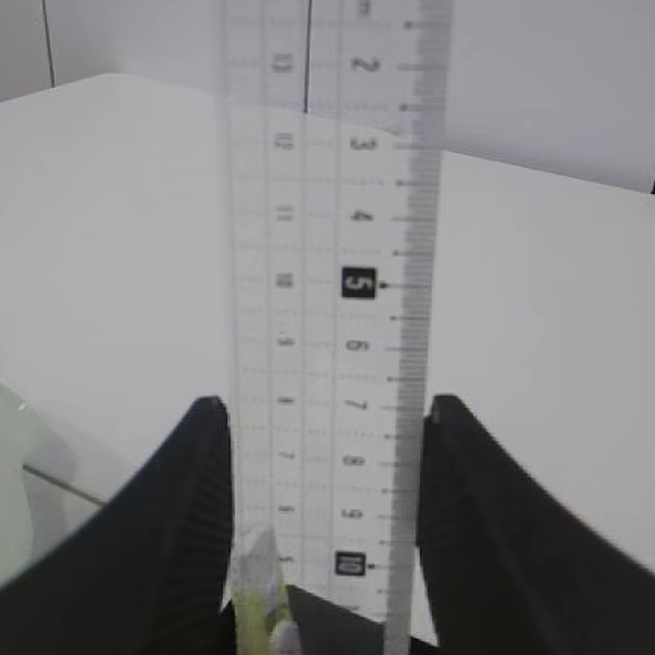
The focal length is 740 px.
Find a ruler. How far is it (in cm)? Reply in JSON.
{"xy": [334, 11], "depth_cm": 10.0}
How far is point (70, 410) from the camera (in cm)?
40.7
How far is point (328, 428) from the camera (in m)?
0.121
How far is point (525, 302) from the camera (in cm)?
53.2
